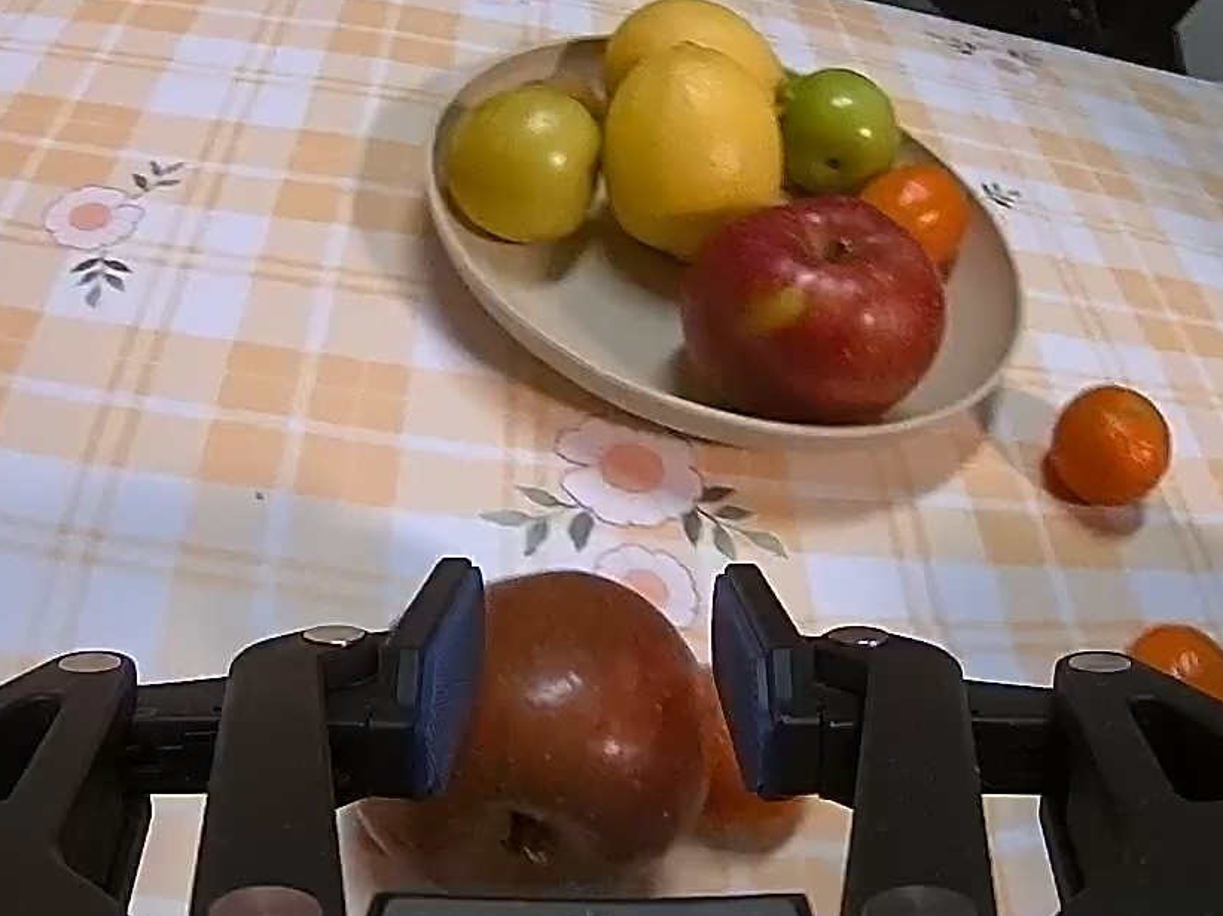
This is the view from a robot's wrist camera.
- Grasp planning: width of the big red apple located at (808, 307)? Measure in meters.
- 0.07m
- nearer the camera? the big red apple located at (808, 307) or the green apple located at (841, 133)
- the big red apple
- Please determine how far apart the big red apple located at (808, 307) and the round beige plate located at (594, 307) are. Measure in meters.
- 0.08m
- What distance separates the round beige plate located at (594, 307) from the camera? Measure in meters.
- 0.33m
